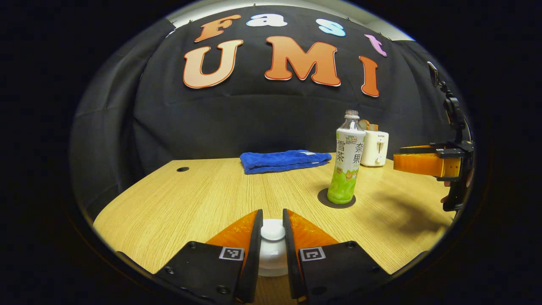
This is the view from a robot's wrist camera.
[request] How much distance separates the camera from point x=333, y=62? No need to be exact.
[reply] It's 43 centimeters away.
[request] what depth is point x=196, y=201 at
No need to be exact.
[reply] Estimated at 26 centimeters.
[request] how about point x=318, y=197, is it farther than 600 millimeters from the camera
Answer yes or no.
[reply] no
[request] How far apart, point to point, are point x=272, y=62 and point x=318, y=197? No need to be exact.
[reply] I'd say 58 centimeters.
